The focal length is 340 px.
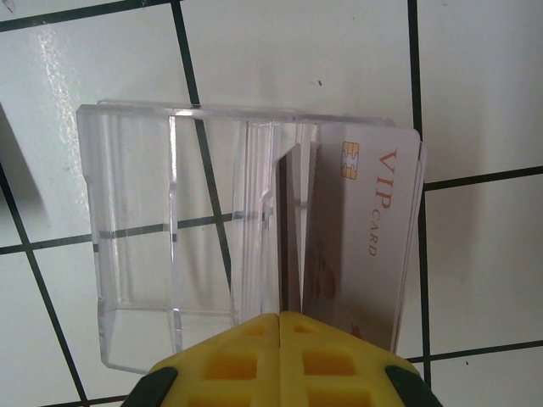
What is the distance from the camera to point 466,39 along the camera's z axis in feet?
0.478

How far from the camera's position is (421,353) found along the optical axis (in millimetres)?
188

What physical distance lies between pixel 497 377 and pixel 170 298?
192 mm

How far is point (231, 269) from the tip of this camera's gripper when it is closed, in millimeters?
83

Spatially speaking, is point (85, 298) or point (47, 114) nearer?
point (47, 114)

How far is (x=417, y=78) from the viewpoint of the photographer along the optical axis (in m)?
0.150

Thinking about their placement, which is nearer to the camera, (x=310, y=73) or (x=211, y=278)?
(x=310, y=73)

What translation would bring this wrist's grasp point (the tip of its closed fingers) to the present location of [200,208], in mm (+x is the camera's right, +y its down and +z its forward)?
(-37, -34, 71)

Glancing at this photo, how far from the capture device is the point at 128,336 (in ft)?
0.603

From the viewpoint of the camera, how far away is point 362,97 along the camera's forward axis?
15.2 centimetres

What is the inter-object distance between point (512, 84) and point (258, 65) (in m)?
0.115

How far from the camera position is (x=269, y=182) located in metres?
0.161

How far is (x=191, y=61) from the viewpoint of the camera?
148mm

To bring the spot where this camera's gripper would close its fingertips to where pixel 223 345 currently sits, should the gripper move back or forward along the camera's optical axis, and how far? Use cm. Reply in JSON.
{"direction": "back", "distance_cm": 2.1}

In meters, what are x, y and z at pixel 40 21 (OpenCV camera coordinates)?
(-0.100, -0.080, 0.144)

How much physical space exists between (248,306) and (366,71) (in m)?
0.129

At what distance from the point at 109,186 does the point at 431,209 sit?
0.519ft

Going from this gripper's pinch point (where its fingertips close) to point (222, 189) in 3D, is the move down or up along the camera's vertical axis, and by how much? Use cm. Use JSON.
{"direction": "up", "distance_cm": 4.3}

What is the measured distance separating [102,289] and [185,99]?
0.355ft

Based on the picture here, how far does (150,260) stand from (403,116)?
0.142m

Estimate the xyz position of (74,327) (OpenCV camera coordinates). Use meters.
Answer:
(-0.108, 0.066, 0.183)

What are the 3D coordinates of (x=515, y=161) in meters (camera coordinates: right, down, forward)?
(0.118, -0.022, 0.160)

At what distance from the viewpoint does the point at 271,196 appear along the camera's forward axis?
16.2cm

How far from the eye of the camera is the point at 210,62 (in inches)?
5.83

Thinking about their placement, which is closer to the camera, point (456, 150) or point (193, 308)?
point (456, 150)
